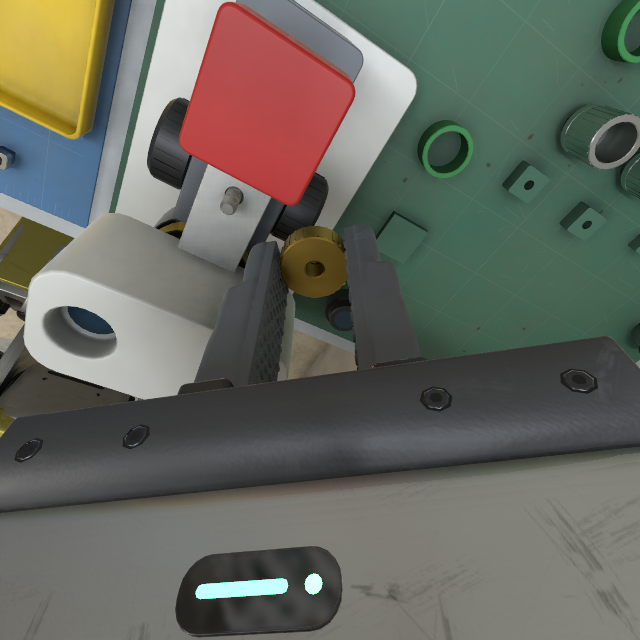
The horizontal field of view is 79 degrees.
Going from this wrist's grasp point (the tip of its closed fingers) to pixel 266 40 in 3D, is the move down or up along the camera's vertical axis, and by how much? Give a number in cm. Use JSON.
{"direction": "up", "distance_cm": 3.2}

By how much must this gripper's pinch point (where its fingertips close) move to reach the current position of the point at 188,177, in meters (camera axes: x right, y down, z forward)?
(-0.051, -0.032, 0.003)

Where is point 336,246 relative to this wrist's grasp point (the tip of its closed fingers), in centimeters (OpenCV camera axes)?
(0.8, -0.1, -1.4)

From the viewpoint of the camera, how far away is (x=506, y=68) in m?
0.251

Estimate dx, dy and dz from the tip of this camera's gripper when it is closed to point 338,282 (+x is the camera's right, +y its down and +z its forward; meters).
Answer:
(0.009, 0.011, -0.005)

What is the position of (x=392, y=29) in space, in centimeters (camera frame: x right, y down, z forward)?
(4.5, -18.0, 23.8)

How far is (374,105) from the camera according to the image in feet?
0.801

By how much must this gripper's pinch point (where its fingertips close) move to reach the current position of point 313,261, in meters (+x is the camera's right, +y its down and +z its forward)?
(-0.001, 0.002, 0.003)

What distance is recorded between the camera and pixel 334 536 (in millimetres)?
46

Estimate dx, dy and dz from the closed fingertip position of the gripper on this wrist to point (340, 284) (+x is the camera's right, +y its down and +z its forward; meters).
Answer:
(0.010, 0.012, -0.004)

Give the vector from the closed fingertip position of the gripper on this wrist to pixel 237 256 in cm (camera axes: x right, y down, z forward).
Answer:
(-3.4, -0.3, 1.7)

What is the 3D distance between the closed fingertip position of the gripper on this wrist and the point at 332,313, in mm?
171

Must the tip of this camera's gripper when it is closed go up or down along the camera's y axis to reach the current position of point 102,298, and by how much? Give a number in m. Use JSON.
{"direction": "down", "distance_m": 0.018}

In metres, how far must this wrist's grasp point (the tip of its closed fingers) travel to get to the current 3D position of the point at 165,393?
0.086

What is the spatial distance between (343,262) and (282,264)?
0.074 feet

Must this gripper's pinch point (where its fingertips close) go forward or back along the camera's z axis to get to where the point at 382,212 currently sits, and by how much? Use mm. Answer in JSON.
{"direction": "forward", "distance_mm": 161}

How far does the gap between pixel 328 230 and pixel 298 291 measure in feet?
0.085

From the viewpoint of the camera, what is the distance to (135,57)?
248 millimetres

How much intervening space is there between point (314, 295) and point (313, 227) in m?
0.026

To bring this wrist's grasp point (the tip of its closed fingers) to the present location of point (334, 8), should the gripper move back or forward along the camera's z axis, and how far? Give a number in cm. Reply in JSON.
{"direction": "forward", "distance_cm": 8.1}
